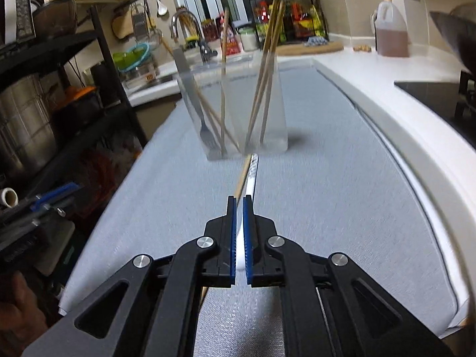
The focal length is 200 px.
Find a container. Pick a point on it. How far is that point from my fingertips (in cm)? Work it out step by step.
Where the fingertips would meet: at (238, 208), depth ~ 12.9 cm
Container: at (201, 85), depth ~ 26.8 cm
Ahead = object depth - fingertip depth = 26.8 - 12.9 = 13.9 cm
Right of the fingertips ~ -5.1 cm
Down from the fingertips ~ -12.8 cm
Distance = sqrt(ahead**2 + right**2 + down**2) = sqrt(13.9**2 + (-5.1)**2 + (-12.8)**2) = 19.6 cm
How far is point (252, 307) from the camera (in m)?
0.141
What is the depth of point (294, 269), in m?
0.061
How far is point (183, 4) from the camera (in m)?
1.104
